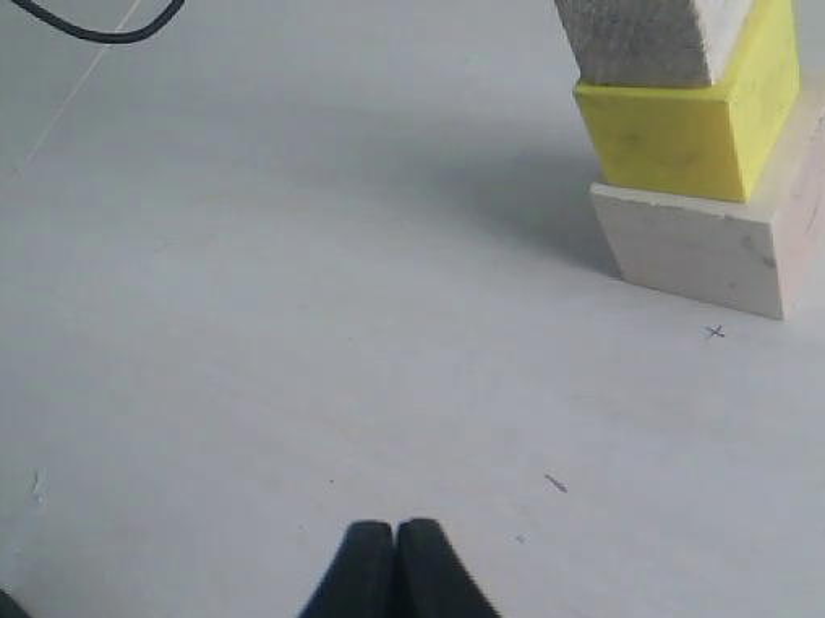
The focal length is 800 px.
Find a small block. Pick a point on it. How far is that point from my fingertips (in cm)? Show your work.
Where the fingertips would meet: at (395, 581), depth: about 12.0 cm
Small block: at (626, 41), depth: about 28.5 cm
Ahead = object depth - fingertip depth = 28.5 - 12.0 = 16.5 cm
Right of the fingertips: about 8.4 cm
Down from the fingertips: about -14.5 cm
Distance = sqrt(ahead^2 + right^2 + down^2) = sqrt(16.5^2 + 8.4^2 + (-14.5)^2) = 23.5 cm
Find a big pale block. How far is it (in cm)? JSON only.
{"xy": [735, 255], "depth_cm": 35.0}
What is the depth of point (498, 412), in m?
0.43
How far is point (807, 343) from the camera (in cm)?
36.9
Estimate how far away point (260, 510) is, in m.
0.47
